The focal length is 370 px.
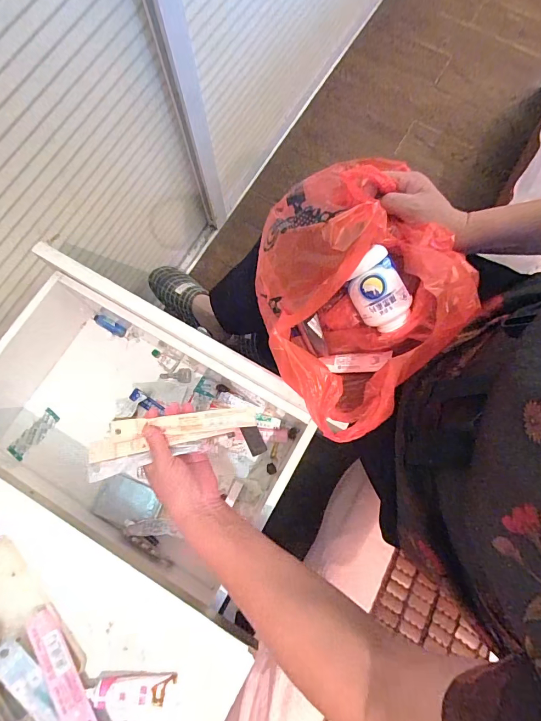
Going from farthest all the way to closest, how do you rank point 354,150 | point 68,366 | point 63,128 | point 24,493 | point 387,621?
point 354,150, point 68,366, point 63,128, point 387,621, point 24,493

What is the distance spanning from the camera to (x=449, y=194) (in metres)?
1.235

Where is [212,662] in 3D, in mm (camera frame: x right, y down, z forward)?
(-61, 316, 390)

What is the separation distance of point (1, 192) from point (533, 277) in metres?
0.720

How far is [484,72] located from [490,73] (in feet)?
0.079

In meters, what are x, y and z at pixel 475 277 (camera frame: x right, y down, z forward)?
(0.214, -0.087, 0.389)

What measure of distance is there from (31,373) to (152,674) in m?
0.506

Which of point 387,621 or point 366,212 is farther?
point 387,621

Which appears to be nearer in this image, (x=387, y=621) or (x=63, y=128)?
(x=387, y=621)

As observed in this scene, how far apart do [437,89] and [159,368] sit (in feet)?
4.582

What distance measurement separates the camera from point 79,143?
0.603 meters

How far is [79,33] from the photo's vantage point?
1.674 feet

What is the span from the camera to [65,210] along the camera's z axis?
0.654m

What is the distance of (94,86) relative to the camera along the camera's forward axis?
57.4cm

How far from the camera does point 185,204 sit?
100.8cm

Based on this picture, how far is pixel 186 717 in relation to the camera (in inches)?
14.85

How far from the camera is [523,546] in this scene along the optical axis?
0.670 feet

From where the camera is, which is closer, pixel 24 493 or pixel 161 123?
pixel 24 493

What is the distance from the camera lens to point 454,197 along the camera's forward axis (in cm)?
123.2

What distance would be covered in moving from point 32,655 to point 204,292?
2.269 ft

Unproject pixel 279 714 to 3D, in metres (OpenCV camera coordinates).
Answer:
(0.011, 0.444, 0.467)

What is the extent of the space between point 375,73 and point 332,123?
267 mm

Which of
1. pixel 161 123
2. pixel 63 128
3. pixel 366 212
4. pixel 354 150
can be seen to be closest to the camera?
pixel 366 212
